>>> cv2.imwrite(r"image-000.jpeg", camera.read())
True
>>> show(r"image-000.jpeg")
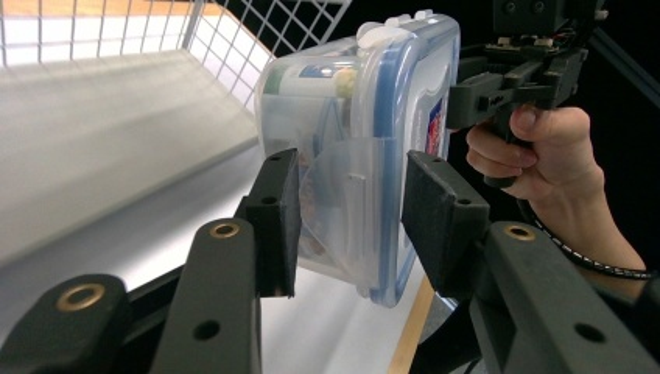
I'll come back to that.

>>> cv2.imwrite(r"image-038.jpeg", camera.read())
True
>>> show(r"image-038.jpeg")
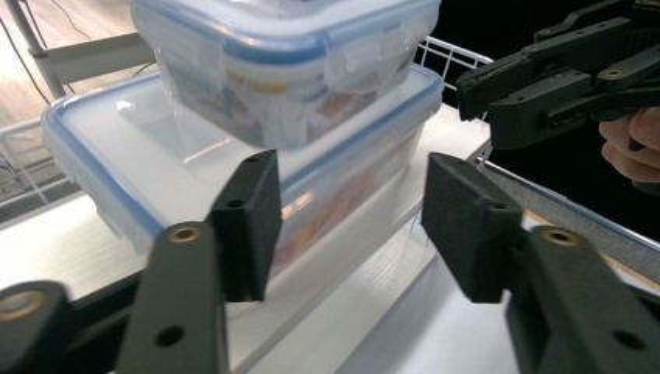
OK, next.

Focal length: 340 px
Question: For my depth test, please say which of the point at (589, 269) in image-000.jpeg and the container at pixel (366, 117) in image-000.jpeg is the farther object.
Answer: the point at (589, 269) in image-000.jpeg

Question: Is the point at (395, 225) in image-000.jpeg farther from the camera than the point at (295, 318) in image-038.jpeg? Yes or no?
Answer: no

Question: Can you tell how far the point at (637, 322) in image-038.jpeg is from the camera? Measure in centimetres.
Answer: approx. 5.2cm

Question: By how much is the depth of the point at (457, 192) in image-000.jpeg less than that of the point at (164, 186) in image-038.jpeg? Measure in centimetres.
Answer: 4.7cm

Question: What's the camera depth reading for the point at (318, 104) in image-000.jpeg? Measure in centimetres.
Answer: approx. 11.8cm

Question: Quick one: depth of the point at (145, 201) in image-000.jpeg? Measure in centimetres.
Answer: approx. 28.8cm

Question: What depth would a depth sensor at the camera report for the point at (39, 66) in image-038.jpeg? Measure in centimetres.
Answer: approx. 131.8cm

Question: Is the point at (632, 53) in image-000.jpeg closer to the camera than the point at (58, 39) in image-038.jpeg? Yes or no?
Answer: yes

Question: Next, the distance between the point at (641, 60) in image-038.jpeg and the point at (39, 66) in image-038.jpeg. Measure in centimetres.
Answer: approx. 178.4cm

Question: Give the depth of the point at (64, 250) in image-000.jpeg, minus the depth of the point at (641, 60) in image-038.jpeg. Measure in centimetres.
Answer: 9.5cm

